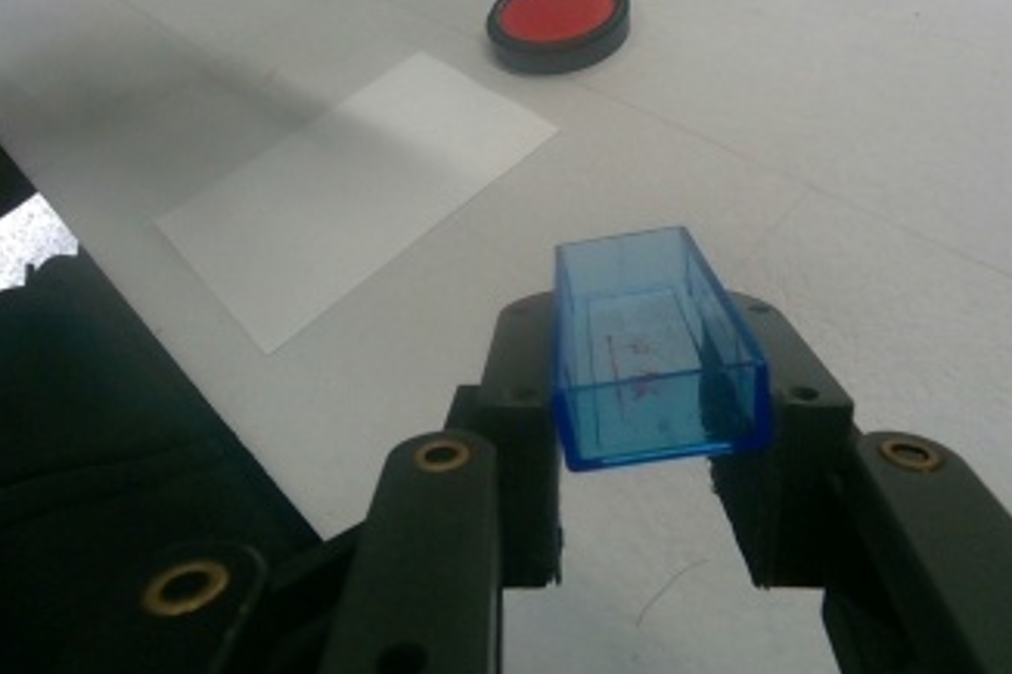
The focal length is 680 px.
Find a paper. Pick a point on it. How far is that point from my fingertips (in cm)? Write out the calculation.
Where the fingertips would meet: pixel (626, 348), depth ≈ 11.2 cm
Paper: pixel (296, 225), depth ≈ 27.8 cm
Forward = object depth − fingertip depth = 27.8 − 11.2 = 16.6 cm
Right of the fingertips ≈ -12.3 cm
Down from the fingertips ≈ -4.1 cm
Straight-line distance = √(forward² + right² + down²) = √(16.6² + (-12.3)² + (-4.1)²) = 21.1 cm
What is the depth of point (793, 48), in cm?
29.8
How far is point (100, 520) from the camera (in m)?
0.21
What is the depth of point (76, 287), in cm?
29.5
